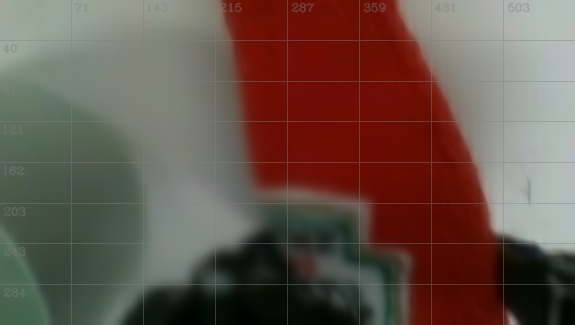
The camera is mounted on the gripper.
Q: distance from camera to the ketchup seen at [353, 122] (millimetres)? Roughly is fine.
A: 143mm
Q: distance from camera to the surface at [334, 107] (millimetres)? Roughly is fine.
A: 143mm
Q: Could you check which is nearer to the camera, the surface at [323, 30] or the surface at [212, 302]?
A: The surface at [212, 302]
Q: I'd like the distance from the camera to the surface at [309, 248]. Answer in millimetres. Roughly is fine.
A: 136mm
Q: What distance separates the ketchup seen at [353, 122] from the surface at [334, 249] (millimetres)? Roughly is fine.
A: 43mm
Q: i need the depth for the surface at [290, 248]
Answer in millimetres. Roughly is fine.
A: 136mm
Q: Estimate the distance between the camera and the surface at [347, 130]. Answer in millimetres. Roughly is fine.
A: 143mm
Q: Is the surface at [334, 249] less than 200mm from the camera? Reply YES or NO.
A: YES
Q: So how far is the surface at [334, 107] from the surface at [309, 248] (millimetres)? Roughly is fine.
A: 48mm
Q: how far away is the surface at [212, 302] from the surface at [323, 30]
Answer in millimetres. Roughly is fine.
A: 94mm
